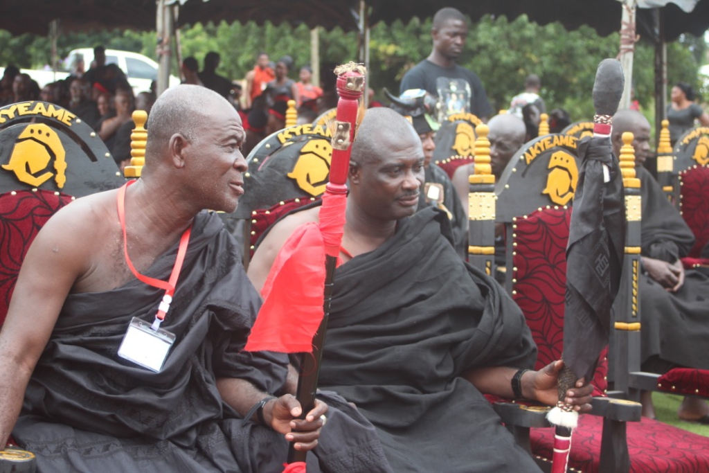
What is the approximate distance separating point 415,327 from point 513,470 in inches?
22.5

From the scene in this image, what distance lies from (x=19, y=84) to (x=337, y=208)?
37.0ft

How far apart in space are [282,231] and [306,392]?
1.06 m

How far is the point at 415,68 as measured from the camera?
7.68m

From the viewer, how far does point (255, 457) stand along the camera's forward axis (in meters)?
2.28

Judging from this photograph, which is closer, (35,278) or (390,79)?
(35,278)

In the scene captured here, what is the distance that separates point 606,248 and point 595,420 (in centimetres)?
117

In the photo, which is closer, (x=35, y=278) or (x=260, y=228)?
(x=35, y=278)

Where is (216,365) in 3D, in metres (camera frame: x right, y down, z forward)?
(-0.38, 0.36, 2.43)

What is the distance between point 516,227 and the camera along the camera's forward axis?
373cm

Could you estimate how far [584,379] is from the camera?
2676mm

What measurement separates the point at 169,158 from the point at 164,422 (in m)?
0.68

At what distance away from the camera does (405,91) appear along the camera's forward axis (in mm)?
6930

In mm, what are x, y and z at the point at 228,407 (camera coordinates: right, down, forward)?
(-346, 468, 2402)

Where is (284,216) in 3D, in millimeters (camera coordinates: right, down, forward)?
(-254, -73, 3178)

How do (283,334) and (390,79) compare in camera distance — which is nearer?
(283,334)

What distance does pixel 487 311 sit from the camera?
10.2 ft

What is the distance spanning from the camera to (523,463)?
2.80 meters

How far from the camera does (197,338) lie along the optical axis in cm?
226

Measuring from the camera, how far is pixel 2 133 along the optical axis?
2.64 m

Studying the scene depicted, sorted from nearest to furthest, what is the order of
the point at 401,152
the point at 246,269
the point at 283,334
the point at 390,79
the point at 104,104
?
the point at 283,334 → the point at 401,152 → the point at 246,269 → the point at 104,104 → the point at 390,79

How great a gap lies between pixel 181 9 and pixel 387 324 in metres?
9.46

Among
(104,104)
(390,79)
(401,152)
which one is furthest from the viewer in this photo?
(390,79)
